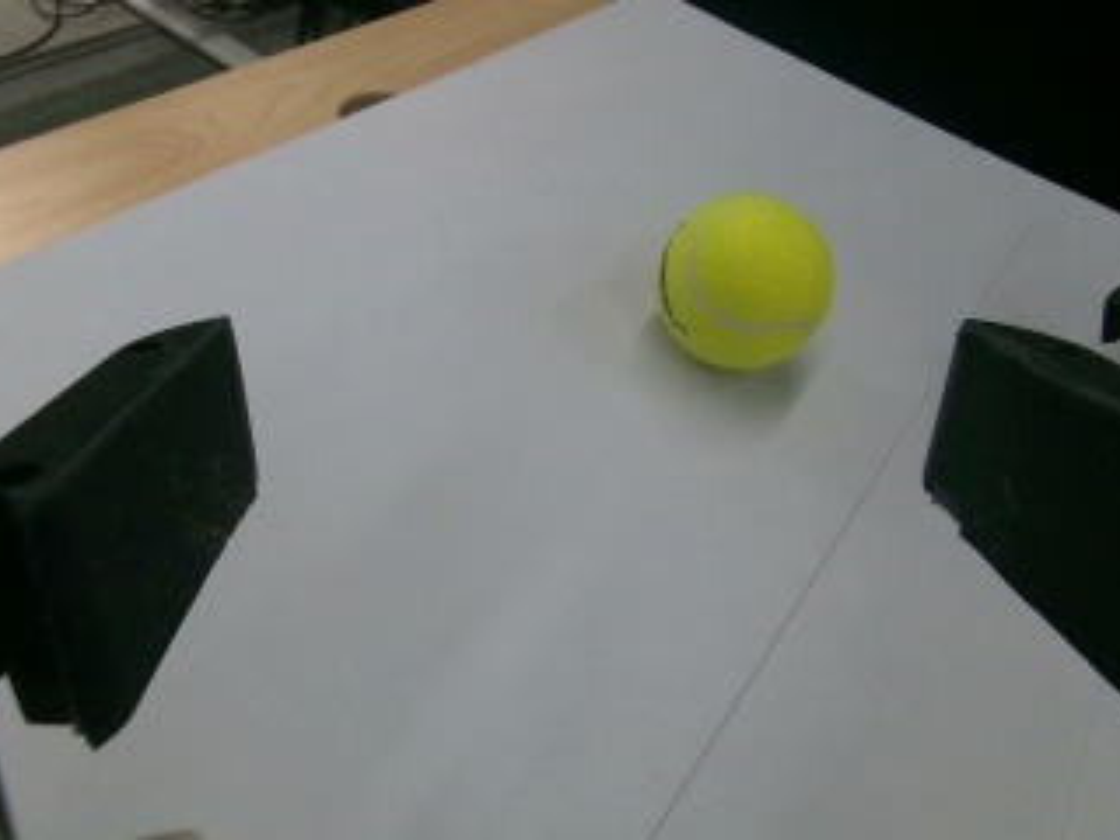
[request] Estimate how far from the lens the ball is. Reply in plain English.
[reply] The scene depth at the ball is 26.7 centimetres.
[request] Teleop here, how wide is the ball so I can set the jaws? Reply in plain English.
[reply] The estimated width of the ball is 6.3 centimetres.
